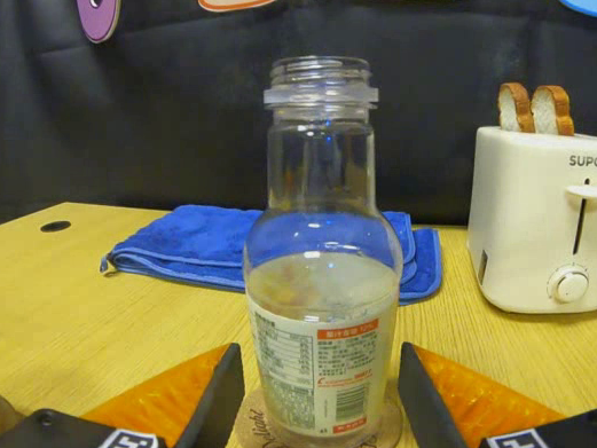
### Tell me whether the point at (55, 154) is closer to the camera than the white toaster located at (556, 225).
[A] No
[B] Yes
A

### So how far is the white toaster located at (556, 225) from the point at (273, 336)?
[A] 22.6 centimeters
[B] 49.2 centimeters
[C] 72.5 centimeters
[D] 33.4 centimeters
A

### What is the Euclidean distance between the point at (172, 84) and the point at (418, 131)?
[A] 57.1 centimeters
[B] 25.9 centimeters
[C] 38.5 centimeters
C

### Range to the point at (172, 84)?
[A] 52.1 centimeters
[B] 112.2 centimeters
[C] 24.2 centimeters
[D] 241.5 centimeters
A

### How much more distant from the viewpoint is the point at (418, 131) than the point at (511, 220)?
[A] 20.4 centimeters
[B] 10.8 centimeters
A

